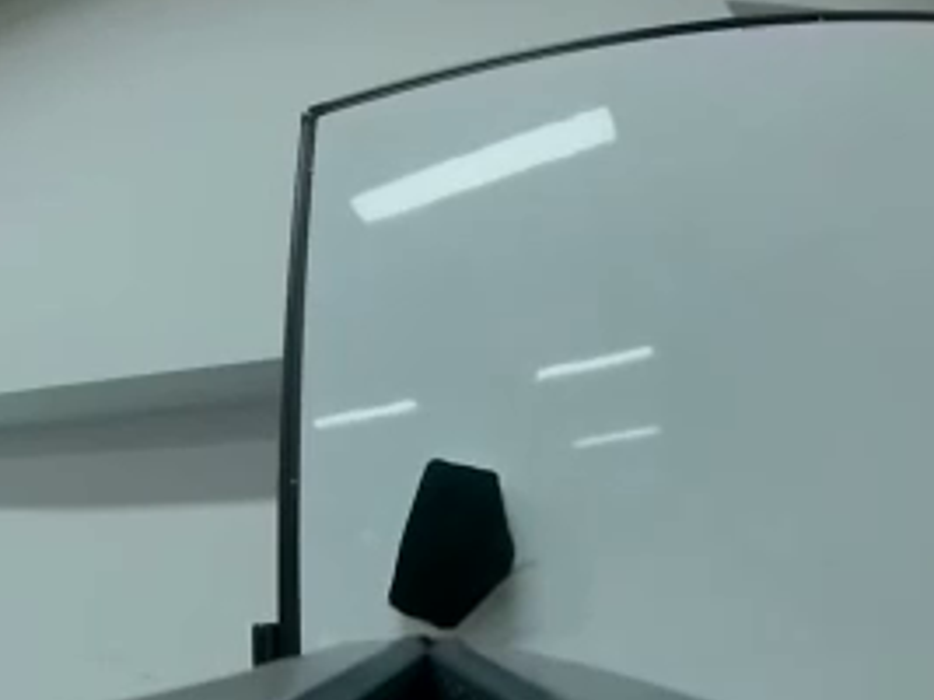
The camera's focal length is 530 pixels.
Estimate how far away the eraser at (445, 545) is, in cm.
37.9
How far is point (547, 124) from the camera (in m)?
0.507
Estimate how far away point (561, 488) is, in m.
0.379
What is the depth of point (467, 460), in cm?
40.5
